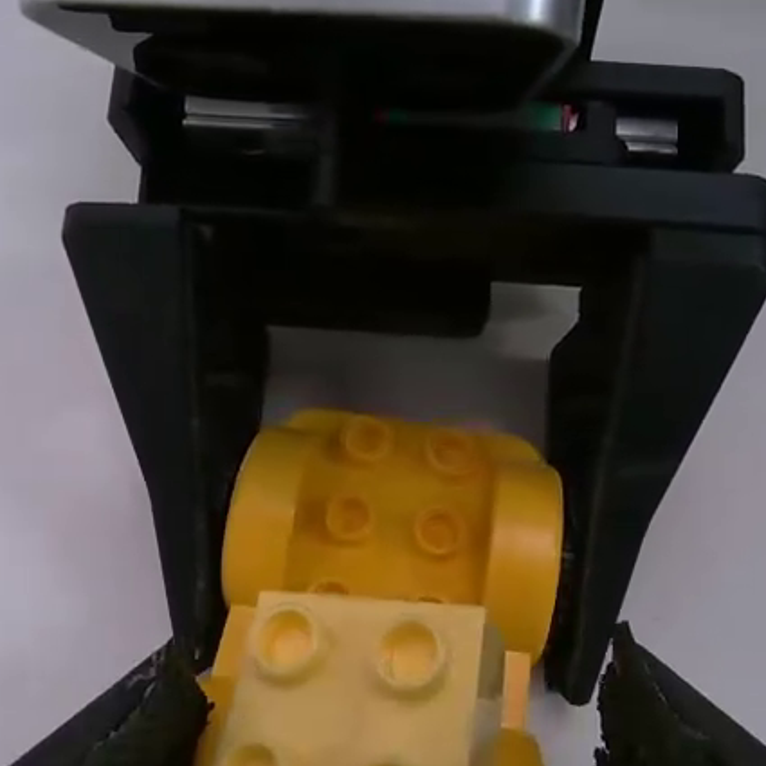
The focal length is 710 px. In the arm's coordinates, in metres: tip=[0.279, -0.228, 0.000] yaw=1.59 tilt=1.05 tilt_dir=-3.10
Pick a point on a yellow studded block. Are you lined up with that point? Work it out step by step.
Yellow studded block: pixel (352, 503)
Where the gripper would land if it went straight down: (393, 683)
Offset right in the picture ≈ -0.006 m
Offset up in the picture ≈ 0.029 m
Picture right, in the arm's axes = (cos(yaw), sin(yaw)) = (cos(1.59), sin(1.59)) = (-0.019, 1.000)
Picture up, in the arm's axes = (-sin(yaw), cos(yaw)) = (-1.000, -0.019)
Move = offset right * picture right + offset up * picture up = -0.006 * (-0.019, 1.000) + 0.029 * (-1.000, -0.019) = (-0.029, -0.007) m
New position = tip + move = (0.279, -0.228) + (-0.029, -0.007) = (0.250, -0.235) m
Distance to move = sqrt((-0.029)^2 + (-0.007)^2) = 0.030 m
Lined up (within 0.02 m)? 0.030 >= 0.02, so no
